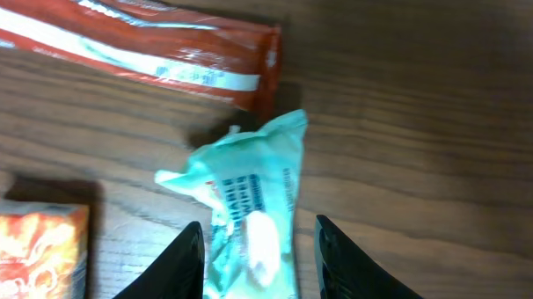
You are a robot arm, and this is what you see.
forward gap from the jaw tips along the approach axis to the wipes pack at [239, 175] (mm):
40
